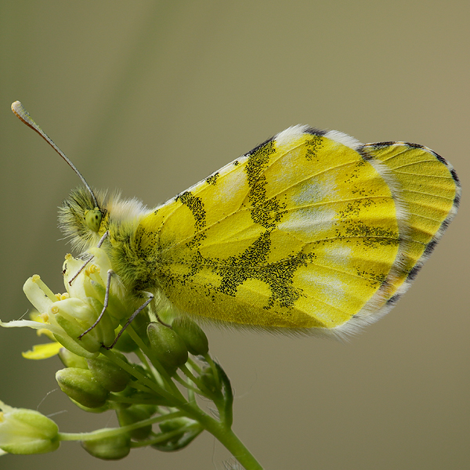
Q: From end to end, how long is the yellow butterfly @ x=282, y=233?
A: That's around 1.0 in.
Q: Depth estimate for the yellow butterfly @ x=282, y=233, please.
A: Approximately 1.9 in.
